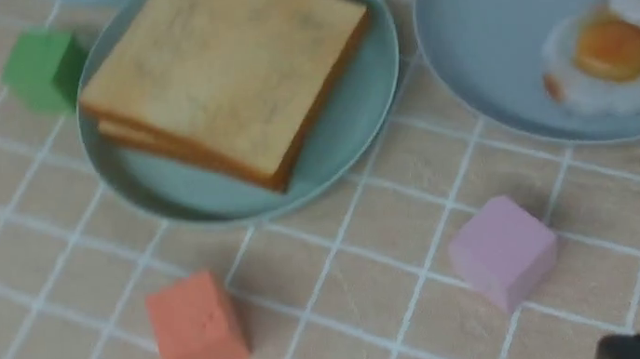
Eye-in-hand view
> Estimate how far from the lens the pink cube near (x=503, y=250) is. [m]
Approximately 0.377 m
> For this image, is point (x=406, y=295) less than 0.2 m away from the camera? Write 1 for yes and 0 for no.
0
> Point (x=379, y=230) is how far from the camera, in m?
Approximately 0.434 m
> Is distance camera to point (x=410, y=340) smaller than 0.2 m? Write 1 for yes and 0 for no.
0
